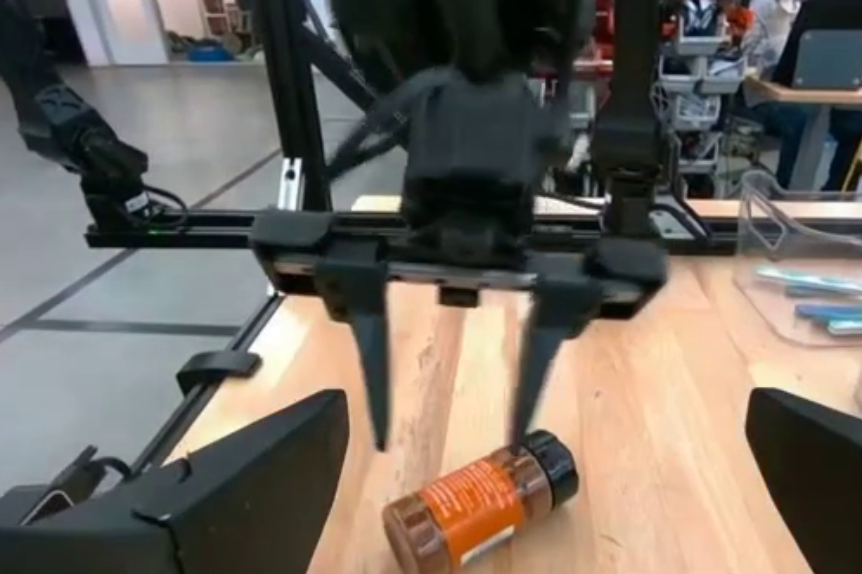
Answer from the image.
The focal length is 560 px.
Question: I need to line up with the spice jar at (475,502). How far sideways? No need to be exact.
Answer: My estimate is 0.02 meters left.

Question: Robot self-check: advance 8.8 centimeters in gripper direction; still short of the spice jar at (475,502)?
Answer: Yes.

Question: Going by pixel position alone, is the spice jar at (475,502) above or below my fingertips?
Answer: The spice jar at (475,502) appears below the fingertips in the image.

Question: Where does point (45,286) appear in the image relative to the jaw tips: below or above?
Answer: Point (45,286) appears above the jaw tips in the image.

